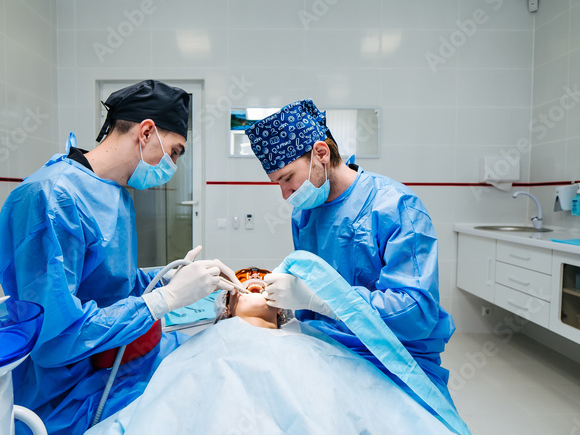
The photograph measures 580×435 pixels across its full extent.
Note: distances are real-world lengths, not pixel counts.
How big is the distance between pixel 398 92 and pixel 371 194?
6.98ft

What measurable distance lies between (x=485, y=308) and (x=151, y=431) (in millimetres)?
3302

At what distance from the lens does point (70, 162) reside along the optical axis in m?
1.23

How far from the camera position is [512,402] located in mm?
2459

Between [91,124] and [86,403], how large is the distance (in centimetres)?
265

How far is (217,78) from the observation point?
125 inches

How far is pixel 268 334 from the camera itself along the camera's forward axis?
120 cm

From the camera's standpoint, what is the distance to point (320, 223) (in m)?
1.69

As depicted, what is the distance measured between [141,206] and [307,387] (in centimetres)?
264

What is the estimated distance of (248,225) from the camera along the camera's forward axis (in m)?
3.30

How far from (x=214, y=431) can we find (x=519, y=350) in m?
3.07

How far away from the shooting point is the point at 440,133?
341cm

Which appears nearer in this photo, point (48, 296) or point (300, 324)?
point (48, 296)

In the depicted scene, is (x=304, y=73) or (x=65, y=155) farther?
(x=304, y=73)

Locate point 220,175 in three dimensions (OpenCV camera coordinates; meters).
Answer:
(-0.59, -0.35, 3.26)

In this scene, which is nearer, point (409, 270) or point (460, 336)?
point (409, 270)

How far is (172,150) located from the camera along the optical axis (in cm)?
147

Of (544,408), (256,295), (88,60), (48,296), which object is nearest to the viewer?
(48,296)

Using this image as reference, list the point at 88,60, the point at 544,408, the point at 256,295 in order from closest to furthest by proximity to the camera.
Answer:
the point at 256,295 < the point at 544,408 < the point at 88,60

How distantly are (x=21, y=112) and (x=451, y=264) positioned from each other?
3.51m

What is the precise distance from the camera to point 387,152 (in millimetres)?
3383

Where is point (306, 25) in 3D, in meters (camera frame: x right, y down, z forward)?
(0.12, -1.55, 3.25)

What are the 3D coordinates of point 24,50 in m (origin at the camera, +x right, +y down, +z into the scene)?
(-1.85, -1.16, 2.61)
